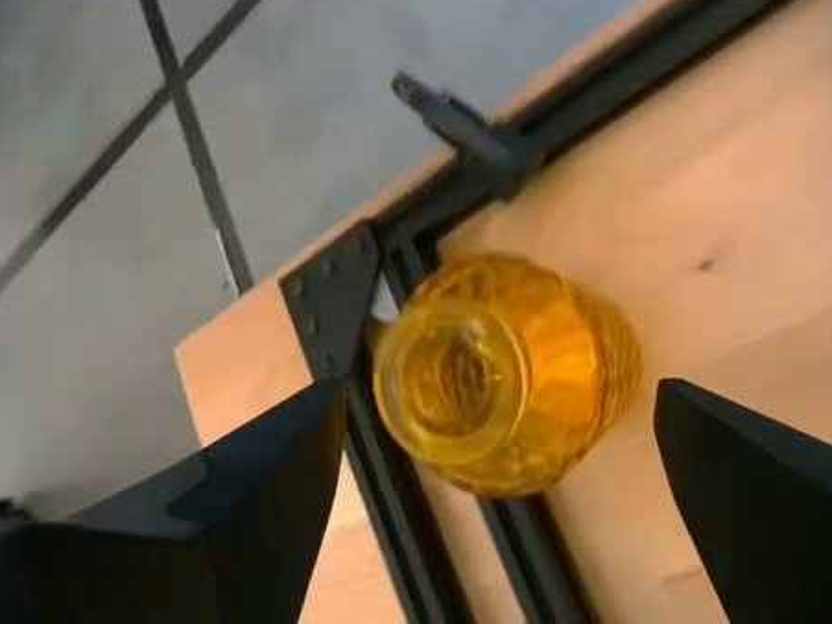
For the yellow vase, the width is 6.5 cm.
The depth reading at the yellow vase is 15.5 cm.
